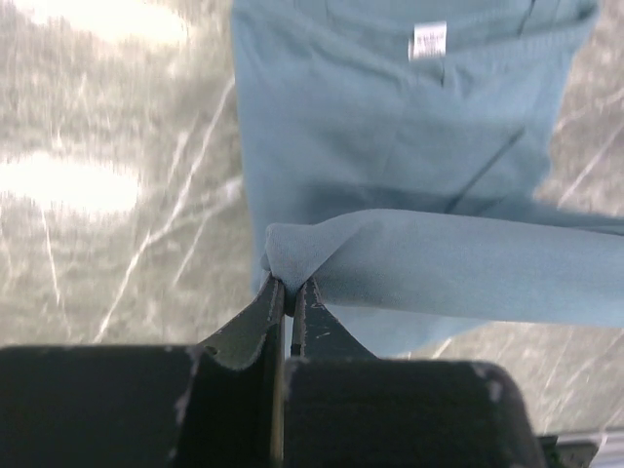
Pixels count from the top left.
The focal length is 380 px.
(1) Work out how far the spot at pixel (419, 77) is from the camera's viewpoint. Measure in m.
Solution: 0.257
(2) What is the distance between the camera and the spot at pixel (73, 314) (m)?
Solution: 0.257
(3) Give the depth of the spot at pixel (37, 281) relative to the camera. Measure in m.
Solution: 0.242
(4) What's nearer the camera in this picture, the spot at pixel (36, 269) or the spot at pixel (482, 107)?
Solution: spot at pixel (36, 269)
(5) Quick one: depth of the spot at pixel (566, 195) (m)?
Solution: 0.341
